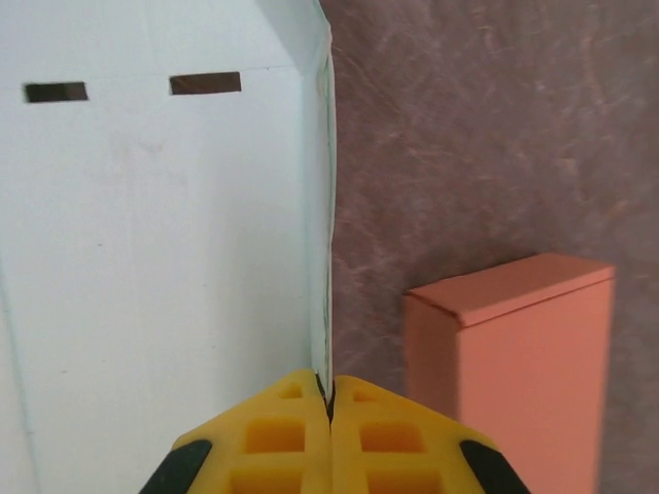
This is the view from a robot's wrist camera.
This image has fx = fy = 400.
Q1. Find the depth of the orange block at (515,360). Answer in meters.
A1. The orange block at (515,360) sits about 0.19 m away.

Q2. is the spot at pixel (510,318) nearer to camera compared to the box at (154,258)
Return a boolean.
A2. false

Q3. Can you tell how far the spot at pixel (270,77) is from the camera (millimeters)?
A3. 148 mm.

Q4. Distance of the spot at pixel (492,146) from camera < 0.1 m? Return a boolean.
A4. false

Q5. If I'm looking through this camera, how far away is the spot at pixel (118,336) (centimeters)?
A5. 14 cm from the camera.

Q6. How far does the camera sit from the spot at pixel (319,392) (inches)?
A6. It's roughly 3 in from the lens.

